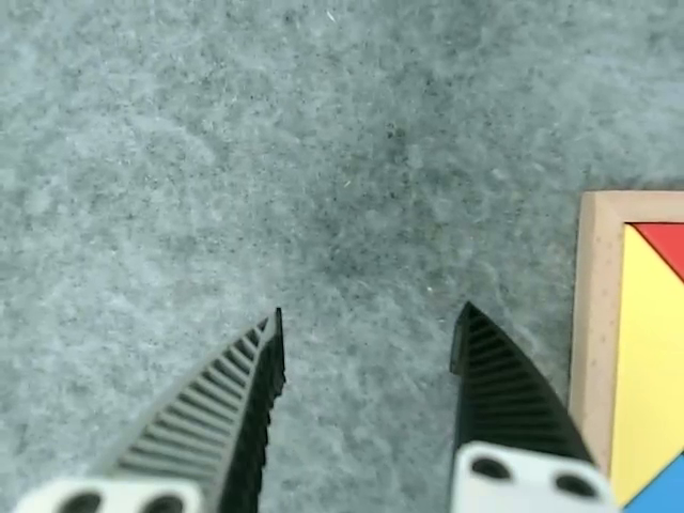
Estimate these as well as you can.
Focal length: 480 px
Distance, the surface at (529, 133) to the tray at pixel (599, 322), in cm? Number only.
6.5

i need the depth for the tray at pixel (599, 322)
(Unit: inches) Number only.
6.1

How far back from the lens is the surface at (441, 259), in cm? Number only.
15.9

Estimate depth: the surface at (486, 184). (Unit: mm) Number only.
157

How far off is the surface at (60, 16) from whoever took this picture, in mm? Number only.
148

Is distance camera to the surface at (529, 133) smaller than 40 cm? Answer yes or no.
yes

